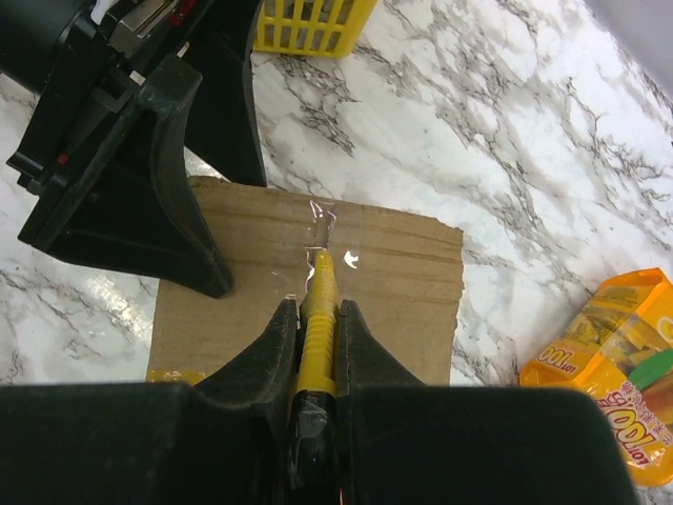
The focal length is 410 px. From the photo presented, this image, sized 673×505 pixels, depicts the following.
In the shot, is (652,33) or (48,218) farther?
(652,33)

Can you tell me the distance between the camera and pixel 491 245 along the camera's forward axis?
421 mm

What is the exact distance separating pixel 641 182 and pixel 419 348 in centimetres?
39.6

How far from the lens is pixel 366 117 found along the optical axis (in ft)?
1.363

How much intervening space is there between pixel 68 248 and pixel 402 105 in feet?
1.131

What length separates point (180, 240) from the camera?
167mm

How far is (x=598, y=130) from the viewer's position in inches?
17.74

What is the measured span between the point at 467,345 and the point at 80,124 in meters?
0.368

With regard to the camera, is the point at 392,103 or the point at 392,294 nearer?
the point at 392,294

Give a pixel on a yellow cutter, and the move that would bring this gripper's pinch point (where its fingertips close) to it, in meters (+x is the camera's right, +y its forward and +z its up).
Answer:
(319, 305), offset (0.000, -0.016, 0.003)

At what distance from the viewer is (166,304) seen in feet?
0.672

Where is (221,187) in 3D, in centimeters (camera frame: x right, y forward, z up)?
(-6.0, 21.1, 3.4)

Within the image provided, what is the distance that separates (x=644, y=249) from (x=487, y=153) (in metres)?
0.204

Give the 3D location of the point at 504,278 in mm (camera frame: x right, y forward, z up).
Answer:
(168, 419, -24)

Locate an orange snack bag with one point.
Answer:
[610,358]

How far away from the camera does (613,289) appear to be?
1.311 ft

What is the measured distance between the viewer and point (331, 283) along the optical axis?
0.507 feet

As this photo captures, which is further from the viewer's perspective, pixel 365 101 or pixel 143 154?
pixel 365 101

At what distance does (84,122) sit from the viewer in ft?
0.469
